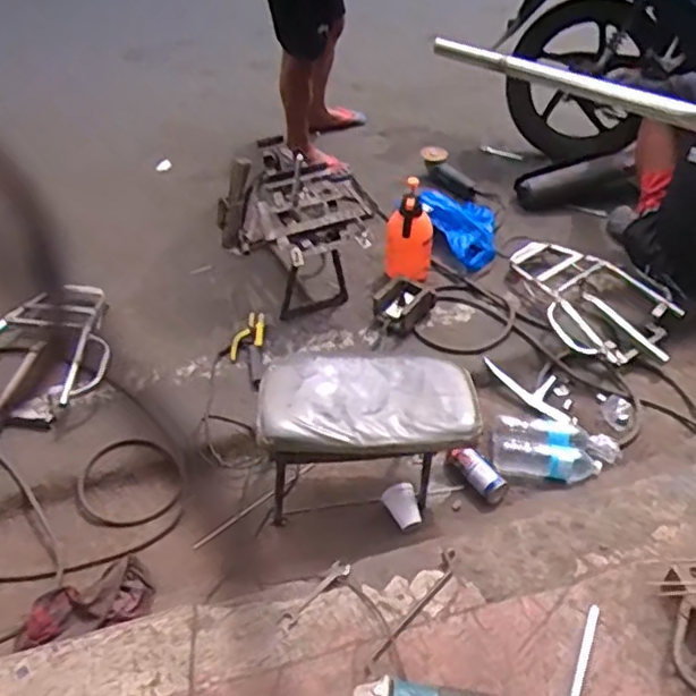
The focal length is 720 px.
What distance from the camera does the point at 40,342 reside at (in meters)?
2.17

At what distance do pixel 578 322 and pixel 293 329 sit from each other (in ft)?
2.67

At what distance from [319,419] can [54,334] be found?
1080 millimetres

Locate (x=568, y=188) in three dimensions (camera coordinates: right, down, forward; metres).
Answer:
(0.771, -0.557, 2.518)

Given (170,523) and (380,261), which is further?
(380,261)

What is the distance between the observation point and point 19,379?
6.657ft

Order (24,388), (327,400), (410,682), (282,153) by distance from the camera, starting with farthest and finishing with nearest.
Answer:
1. (282,153)
2. (24,388)
3. (327,400)
4. (410,682)

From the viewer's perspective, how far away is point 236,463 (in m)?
1.85

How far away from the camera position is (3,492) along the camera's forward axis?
1763mm

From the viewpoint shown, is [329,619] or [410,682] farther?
[329,619]

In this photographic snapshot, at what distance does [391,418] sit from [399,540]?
0.29 metres

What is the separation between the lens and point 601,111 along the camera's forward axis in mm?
2662

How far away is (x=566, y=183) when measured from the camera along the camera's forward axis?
98.89 inches

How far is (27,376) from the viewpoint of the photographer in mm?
1999

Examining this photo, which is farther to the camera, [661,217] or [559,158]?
[559,158]

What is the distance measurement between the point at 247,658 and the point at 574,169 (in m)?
1.95

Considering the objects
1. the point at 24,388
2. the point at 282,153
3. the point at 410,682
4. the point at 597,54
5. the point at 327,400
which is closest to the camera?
the point at 410,682

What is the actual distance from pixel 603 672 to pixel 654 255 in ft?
4.06

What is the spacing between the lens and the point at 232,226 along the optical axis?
216.4 centimetres

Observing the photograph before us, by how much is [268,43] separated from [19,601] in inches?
81.10

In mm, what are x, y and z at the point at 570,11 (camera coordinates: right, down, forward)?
(766, -1155, 2477)

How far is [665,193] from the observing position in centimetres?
207.3

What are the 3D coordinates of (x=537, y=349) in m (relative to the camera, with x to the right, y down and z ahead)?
(0.548, 0.005, 2.079)
